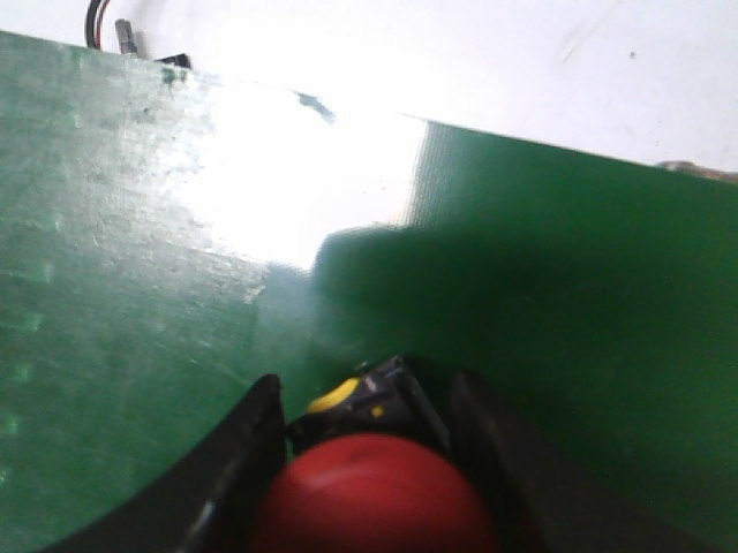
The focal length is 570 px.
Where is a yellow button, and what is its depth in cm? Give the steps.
Pixel: (326, 402)
Edge pixels: (308, 413), (360, 381)
Apparent size = √((360 − 308)² + (413 − 381)²) = 61 px
True size ≈ 1.2 cm
Distance from the camera = focal length × true size ÷ apparent size = 570 × 1.2 ÷ 61 = 11.2 cm
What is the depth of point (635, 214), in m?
0.156
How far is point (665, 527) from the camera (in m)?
0.065
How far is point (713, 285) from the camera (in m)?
0.156
